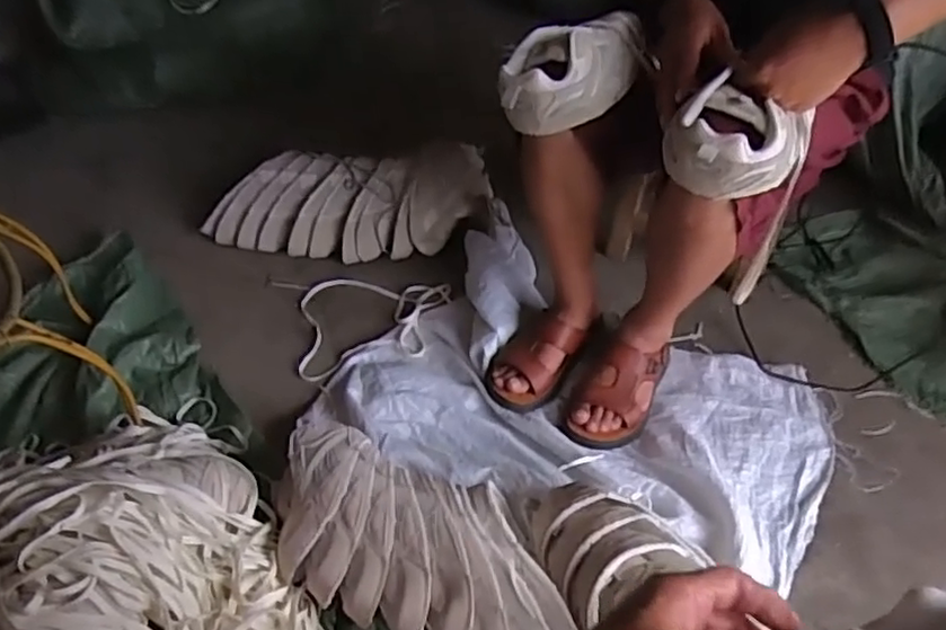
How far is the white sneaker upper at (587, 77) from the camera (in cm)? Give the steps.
Edge pixels: (498, 90), (644, 59)
Actual span ≈ 20.6 cm
Apparent span = √((644 − 498)² + (90 − 59)²) = 149 px
Focal length ≈ 730 px
Distance = focal length × actual span / apparent span = 730 × 20.6 / 149 = 100.9 cm
